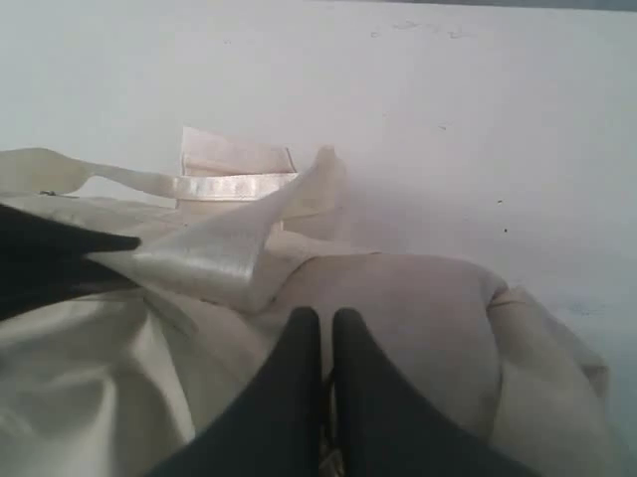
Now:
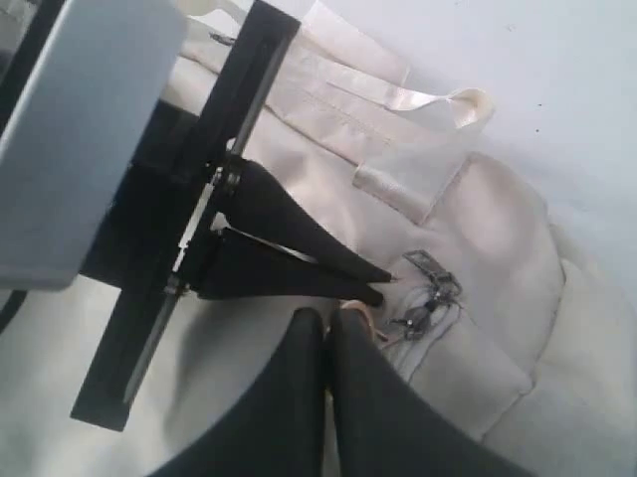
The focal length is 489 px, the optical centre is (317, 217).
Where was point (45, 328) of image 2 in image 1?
out of view
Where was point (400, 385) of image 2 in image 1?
on the gripper
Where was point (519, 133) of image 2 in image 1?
[489, 236]
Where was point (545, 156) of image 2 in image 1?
[526, 256]
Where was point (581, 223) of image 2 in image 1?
[592, 329]
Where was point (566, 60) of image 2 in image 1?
[518, 144]
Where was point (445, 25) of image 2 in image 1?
[380, 136]
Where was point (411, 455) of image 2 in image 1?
on the gripper
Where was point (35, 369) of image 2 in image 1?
out of view
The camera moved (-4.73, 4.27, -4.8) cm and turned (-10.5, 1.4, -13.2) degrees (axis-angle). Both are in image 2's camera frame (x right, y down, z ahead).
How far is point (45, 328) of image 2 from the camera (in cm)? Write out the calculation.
In image 1: out of view, so can't triangulate
Depth by eye ≈ 24.6 cm
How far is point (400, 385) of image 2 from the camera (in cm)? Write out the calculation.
In image 1: it moves with the camera, so can't triangulate
Depth by eye ≈ 8.2 cm
